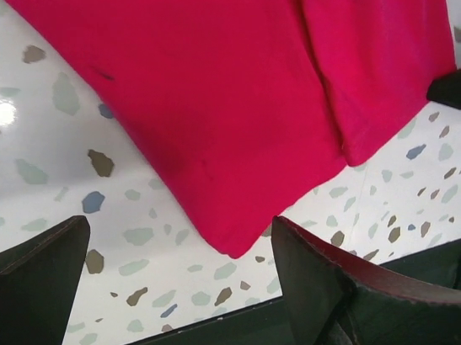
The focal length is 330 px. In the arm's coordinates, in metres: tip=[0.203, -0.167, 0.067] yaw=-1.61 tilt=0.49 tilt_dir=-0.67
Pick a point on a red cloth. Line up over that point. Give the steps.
Red cloth: pixel (197, 53)
Spot straight below the gripper: (154, 172)
Gap right in the picture ≈ 0.025 m
Gap up in the picture ≈ 0.066 m
Picture right, in the arm's axes = (cos(yaw), sin(yaw)) = (cos(-1.61), sin(-1.61)) = (-0.039, -0.999)
Picture up, in the arm's axes = (-sin(yaw), cos(yaw)) = (0.999, -0.039)
Move = gap right * picture right + gap up * picture up = 0.025 * (-0.039, -0.999) + 0.066 * (0.999, -0.039) = (0.065, -0.028) m
Target = tip + move = (0.203, -0.167) + (0.065, -0.028) = (0.268, -0.195) m
Length of the move = sqrt(0.065^2 + (-0.028)^2) = 0.071 m
Lined up to begin with (within 0.02 m)? 0.071 >= 0.02, so no
